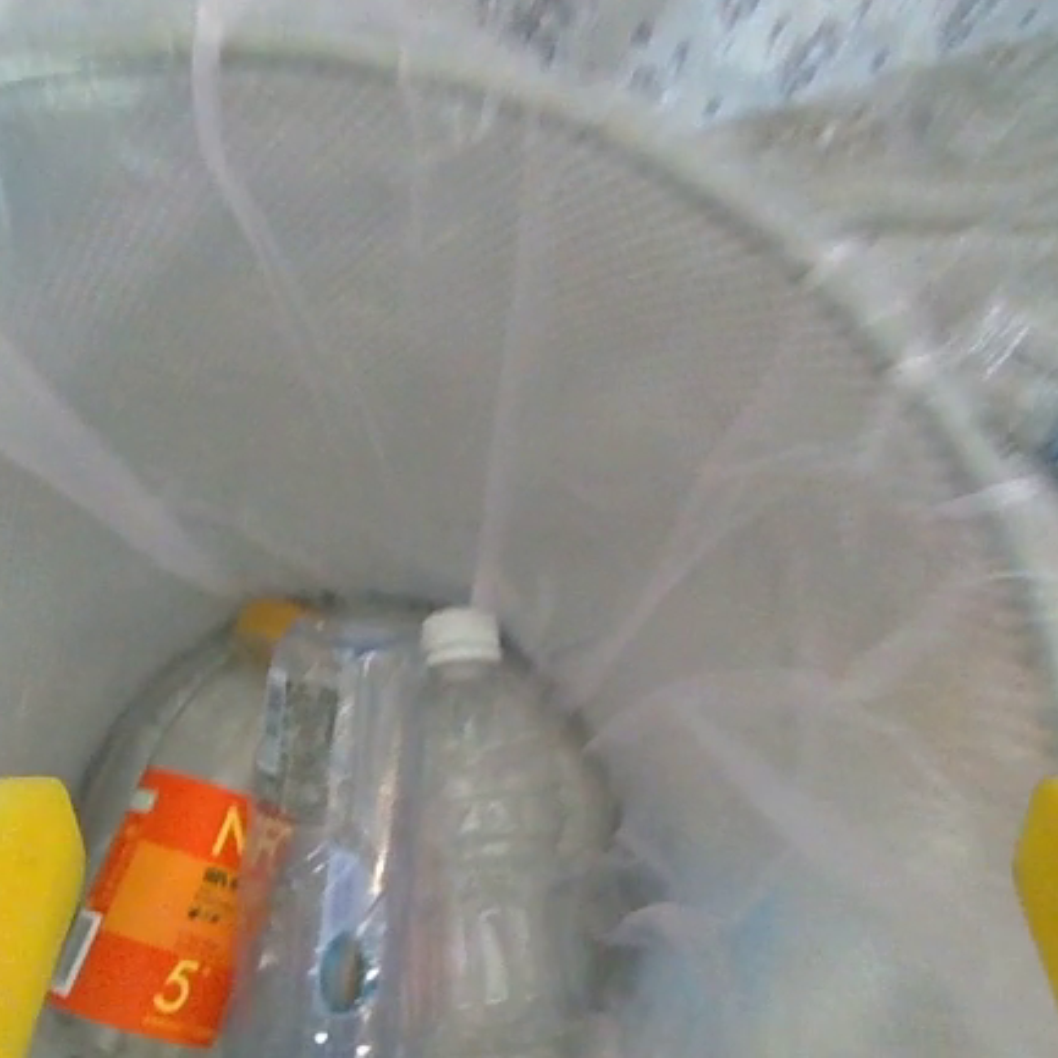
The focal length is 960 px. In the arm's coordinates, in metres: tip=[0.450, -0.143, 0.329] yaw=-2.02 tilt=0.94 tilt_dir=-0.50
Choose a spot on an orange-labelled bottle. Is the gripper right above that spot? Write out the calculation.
Orange-labelled bottle: pixel (167, 924)
Going straight down, the gripper lands at: (491, 945)
Offset right in the image ≈ -0.105 m
Offset up in the image ≈ 0.003 m
Image right, in the arm's axes = (cos(yaw), sin(yaw)) = (cos(-2.02), sin(-2.02)) = (-0.434, -0.901)
Image up, in the arm's axes = (-sin(yaw), cos(yaw)) = (0.901, -0.434)
Move = offset right × image right + offset up × image up = -0.105 × (-0.434, -0.901) + 0.003 × (0.901, -0.434) = (0.048, 0.093) m
Goal = tip + move = (0.450, -0.143) + (0.048, 0.093) = (0.498, -0.050) m
Length of the move = √(0.048² + 0.093²) = 0.105 m
Lined up (within 0.02 m)? 0.105 ≥ 0.02, so no
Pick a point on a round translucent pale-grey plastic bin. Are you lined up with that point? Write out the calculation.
Round translucent pale-grey plastic bin: pixel (353, 326)
Going straight down, the gripper lands at: (491, 945)
Offset right in the image ≈ -0.038 m
Offset up in the image ≈ 0.120 m
Image right, in the arm's axes = (cos(yaw), sin(yaw)) = (cos(-2.02), sin(-2.02)) = (-0.434, -0.901)
Image up, in the arm's axes = (-sin(yaw), cos(yaw)) = (0.901, -0.434)
Move = offset right × image right + offset up × image up = -0.038 × (-0.434, -0.901) + 0.120 × (0.901, -0.434) = (0.125, -0.018) m
Goal = tip + move = (0.450, -0.143) + (0.125, -0.018) = (0.575, -0.161) m
Length of the move = √(0.125² + (-0.018)²) = 0.126 m
Lined up (within 0.02 m)? 0.126 ≥ 0.02, so no
